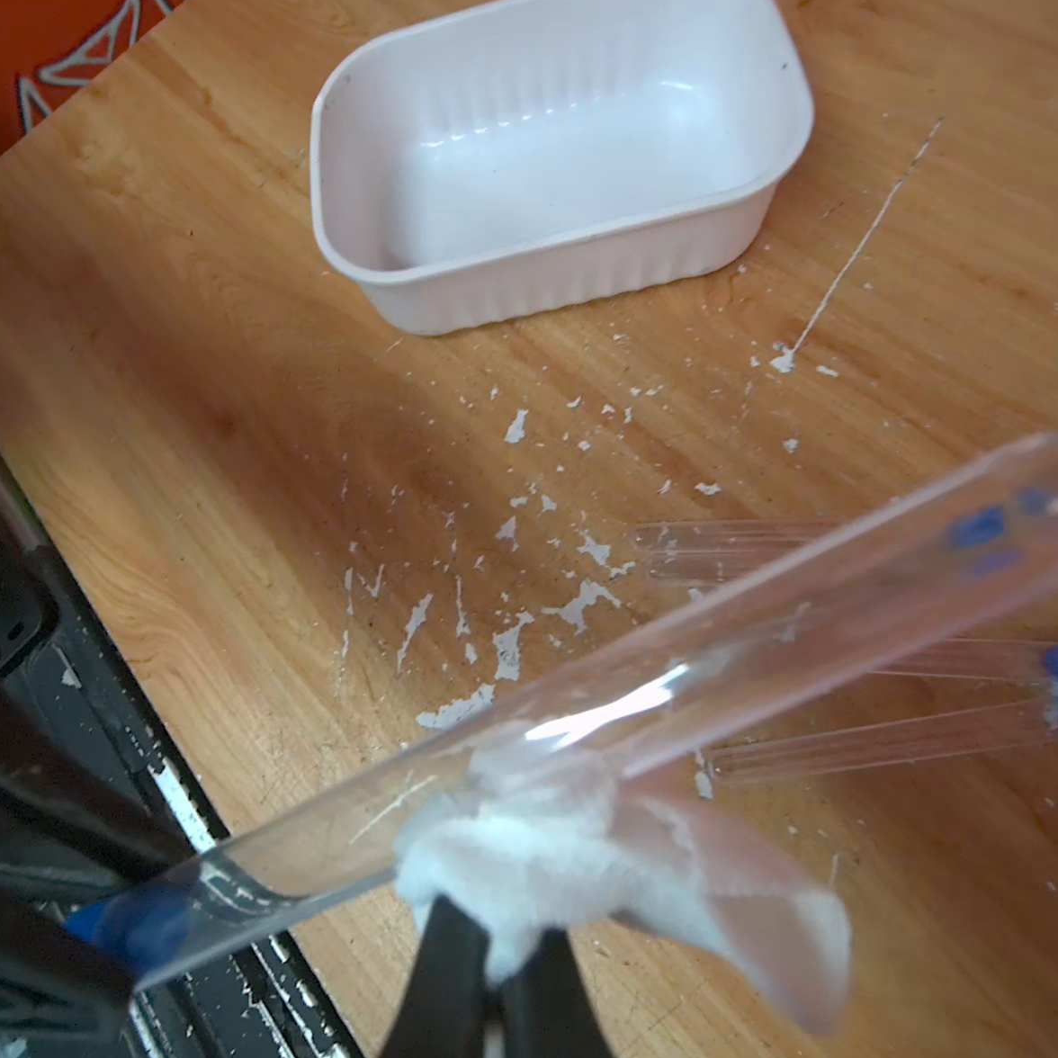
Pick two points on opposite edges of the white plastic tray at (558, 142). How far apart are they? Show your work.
Real span ≈ 24.8 cm
Edge pixels: (312, 202), (807, 87)
Span in pixels = √((807 − 312)² + (202 − 87)²) = 508 px
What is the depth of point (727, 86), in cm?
35.0
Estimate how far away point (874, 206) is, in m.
0.332
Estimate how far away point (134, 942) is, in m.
0.101
